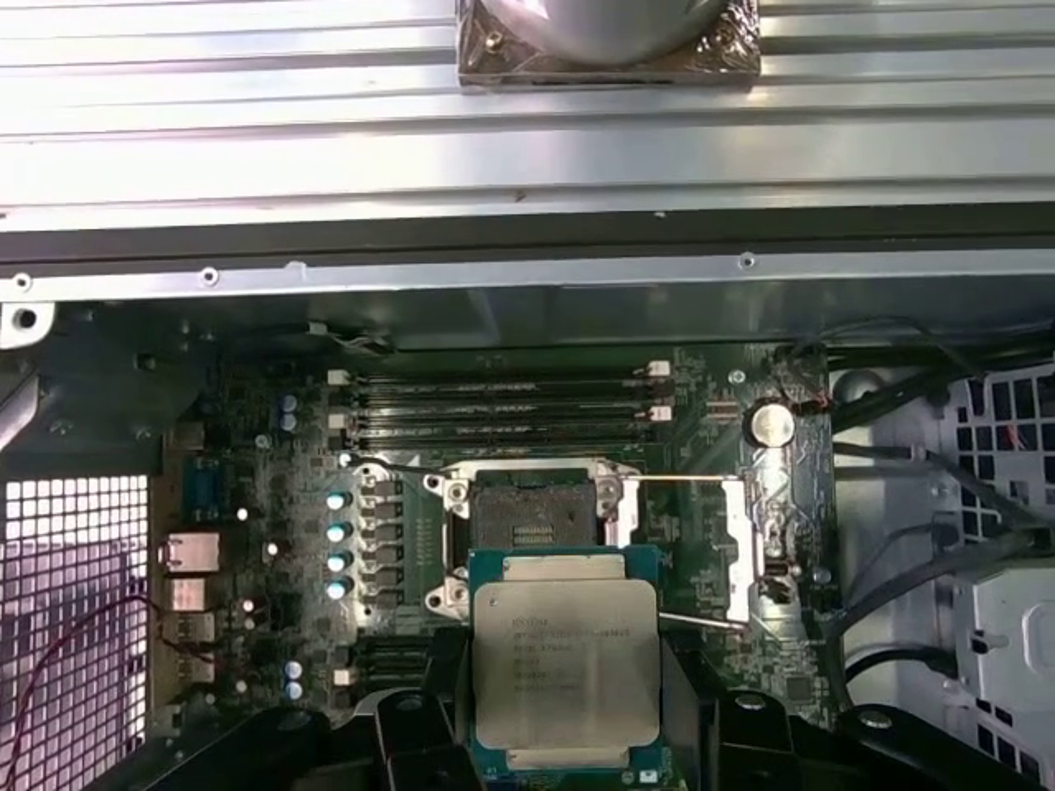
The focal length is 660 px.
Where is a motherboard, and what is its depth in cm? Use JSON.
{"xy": [356, 478], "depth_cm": 31.1}
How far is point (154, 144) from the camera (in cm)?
34.4
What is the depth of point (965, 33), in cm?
34.0
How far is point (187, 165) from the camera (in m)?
0.343
